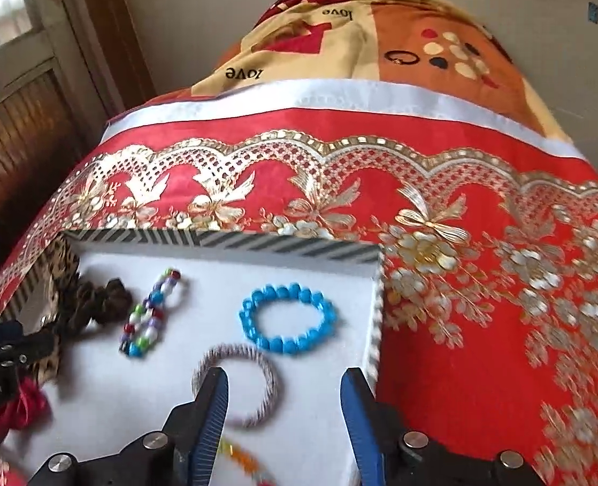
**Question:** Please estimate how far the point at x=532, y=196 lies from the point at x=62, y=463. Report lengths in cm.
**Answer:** Approximately 40.3 cm.

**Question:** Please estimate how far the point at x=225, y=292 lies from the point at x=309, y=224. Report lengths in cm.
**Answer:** Approximately 10.1 cm.

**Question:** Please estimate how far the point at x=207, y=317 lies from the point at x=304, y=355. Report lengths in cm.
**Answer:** Approximately 8.1 cm.

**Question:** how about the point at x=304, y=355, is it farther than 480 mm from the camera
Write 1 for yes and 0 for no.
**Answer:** 0

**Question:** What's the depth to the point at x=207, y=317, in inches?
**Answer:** Approximately 9.3 in.

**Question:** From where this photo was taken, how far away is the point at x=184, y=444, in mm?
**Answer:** Approximately 68 mm.

